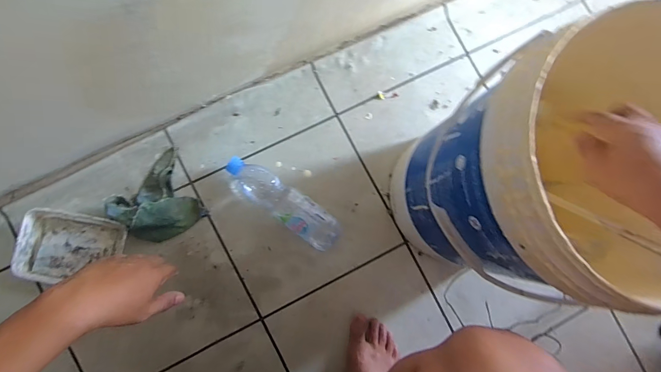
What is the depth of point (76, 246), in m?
0.58
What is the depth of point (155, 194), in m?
0.59
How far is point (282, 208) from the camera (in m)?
0.59
